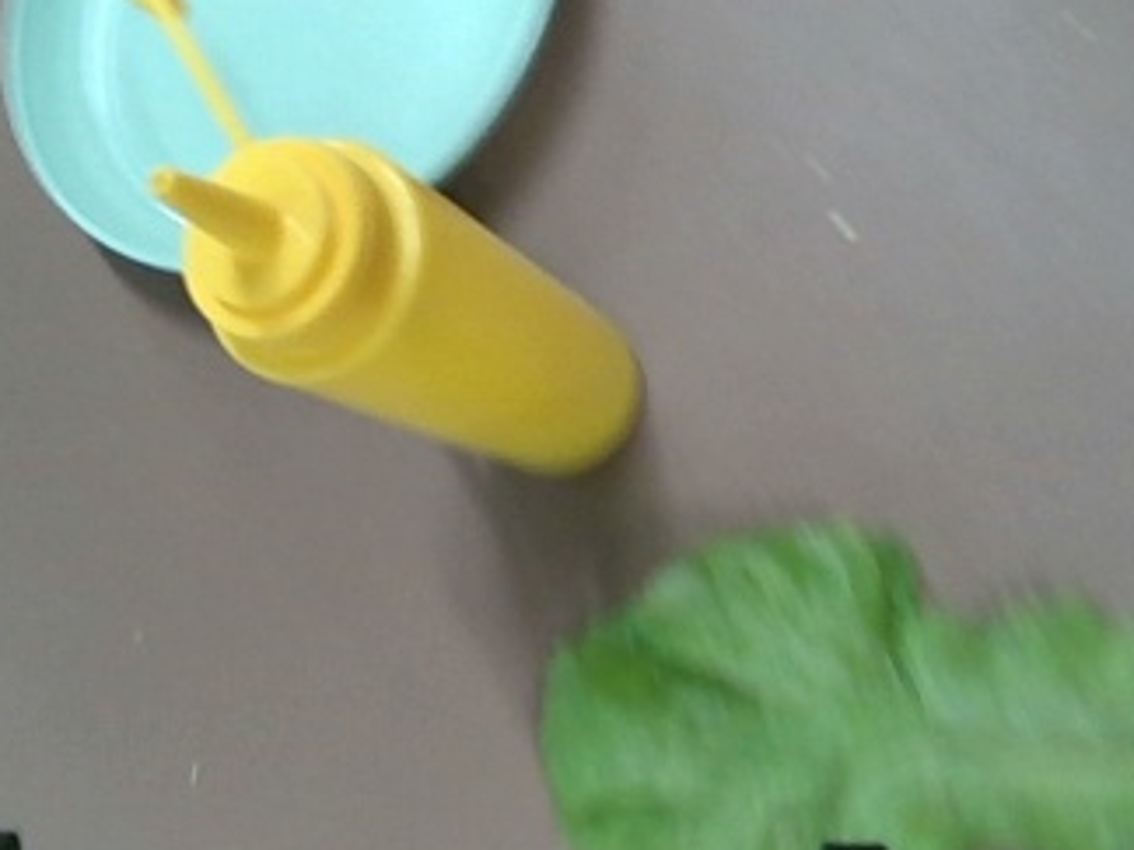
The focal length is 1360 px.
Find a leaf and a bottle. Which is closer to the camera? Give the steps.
Leaf: at (782, 704), depth ≈ 32.6 cm
Bottle: at (348, 285), depth ≈ 23.7 cm
Depths: 23.7 < 32.6
Closer to the camera: bottle
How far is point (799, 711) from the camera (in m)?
0.325
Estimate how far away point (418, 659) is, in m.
0.378
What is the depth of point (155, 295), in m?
0.439
